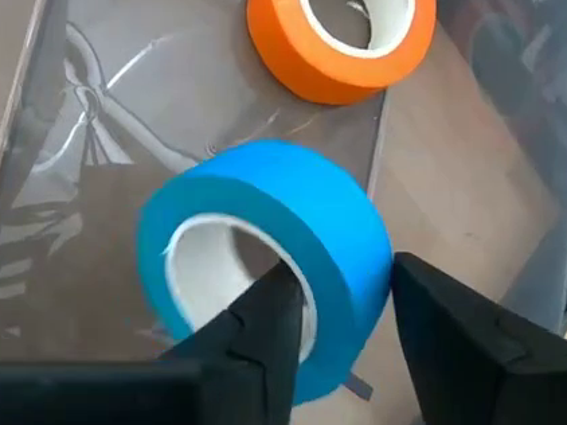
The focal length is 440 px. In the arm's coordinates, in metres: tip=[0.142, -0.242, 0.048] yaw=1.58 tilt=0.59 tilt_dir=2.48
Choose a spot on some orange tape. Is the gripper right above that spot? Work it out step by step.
Orange tape: pixel (336, 19)
Spot straight below the gripper: (346, 270)
Offset right in the image ≈ 0.020 m (measured parallel to the ground, though from here the point appears left of the landing spot)
Offset up in the image ≈ 0.091 m
Image right, in the arm's axes = (cos(yaw), sin(yaw)) = (cos(1.58), sin(1.58)) = (-0.009, 1.000)
Image up, in the arm's axes = (-sin(yaw), cos(yaw)) = (-1.000, -0.009)
Move = offset right × image right + offset up × image up = 0.020 × (-0.009, 1.000) + 0.091 × (-1.000, -0.009) = (-0.091, 0.019) m
New position = tip + move = (0.142, -0.242) + (-0.091, 0.019) = (0.051, -0.223) m
Length of the move = √((-0.091)² + 0.019²) = 0.093 m
Lined up (within 0.02 m)? 0.093 ≥ 0.02, so no
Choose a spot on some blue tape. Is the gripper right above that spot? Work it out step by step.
Blue tape: pixel (277, 222)
Spot straight below the gripper: (346, 270)
Offset right in the image ≈ -0.022 m
Offset up in the image ≈ 0.011 m
Image right, in the arm's axes = (cos(yaw), sin(yaw)) = (cos(1.58), sin(1.58)) = (-0.009, 1.000)
Image up, in the arm's axes = (-sin(yaw), cos(yaw)) = (-1.000, -0.009)
Move = offset right × image right + offset up × image up = -0.022 × (-0.009, 1.000) + 0.011 × (-1.000, -0.009) = (-0.011, -0.022) m
New position = tip + move = (0.142, -0.242) + (-0.011, -0.022) = (0.131, -0.264) m
Length of the move = √((-0.011)² + (-0.022)²) = 0.025 m
Lined up (within 0.02 m)? 0.025 ≥ 0.02, so no
